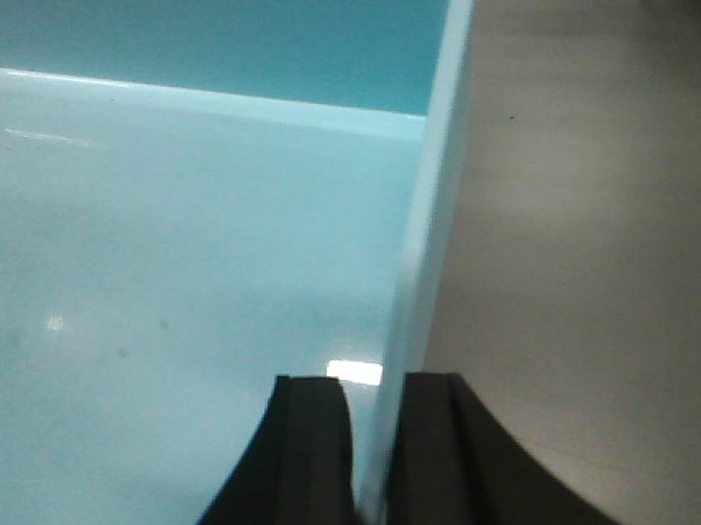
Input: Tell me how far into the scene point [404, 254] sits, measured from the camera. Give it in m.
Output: Roughly 0.116 meters.
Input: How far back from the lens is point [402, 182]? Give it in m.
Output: That's 0.218 meters.
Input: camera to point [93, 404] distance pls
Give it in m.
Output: I'd estimate 0.219 meters.
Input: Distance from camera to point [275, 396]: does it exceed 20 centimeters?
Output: no
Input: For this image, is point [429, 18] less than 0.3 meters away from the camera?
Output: yes
